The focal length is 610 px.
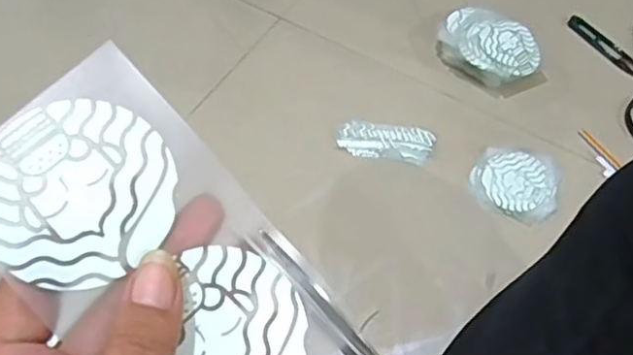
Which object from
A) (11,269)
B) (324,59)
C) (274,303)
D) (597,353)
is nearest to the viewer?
(11,269)

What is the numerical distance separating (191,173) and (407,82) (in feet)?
1.906

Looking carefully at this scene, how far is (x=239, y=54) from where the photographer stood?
784 mm

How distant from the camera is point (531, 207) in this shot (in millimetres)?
670

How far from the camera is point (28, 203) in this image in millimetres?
211

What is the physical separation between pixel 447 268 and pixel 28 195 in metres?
0.495

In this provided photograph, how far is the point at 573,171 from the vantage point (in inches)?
27.84

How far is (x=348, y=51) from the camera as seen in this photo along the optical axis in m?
0.798

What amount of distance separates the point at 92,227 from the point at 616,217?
1.120 ft

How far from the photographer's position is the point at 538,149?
723mm

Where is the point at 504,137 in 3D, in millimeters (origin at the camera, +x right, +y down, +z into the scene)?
(223, -48, 732)

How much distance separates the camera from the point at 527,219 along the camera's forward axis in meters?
0.665

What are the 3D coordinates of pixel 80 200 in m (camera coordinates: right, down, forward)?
(-0.083, 0.008, 0.214)

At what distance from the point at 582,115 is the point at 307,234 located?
377 millimetres

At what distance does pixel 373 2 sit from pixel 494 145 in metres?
0.271

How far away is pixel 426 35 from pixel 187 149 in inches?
25.22

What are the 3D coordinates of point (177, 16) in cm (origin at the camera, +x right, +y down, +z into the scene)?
(-18.5, -21.3, 80.9)

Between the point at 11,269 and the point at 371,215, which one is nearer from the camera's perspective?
the point at 11,269

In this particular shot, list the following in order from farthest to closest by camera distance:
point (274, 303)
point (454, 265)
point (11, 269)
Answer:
point (454, 265)
point (274, 303)
point (11, 269)

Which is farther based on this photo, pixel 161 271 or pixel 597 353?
pixel 597 353

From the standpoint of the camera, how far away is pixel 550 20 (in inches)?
33.64

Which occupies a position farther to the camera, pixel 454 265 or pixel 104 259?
pixel 454 265

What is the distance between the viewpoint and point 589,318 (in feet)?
1.295
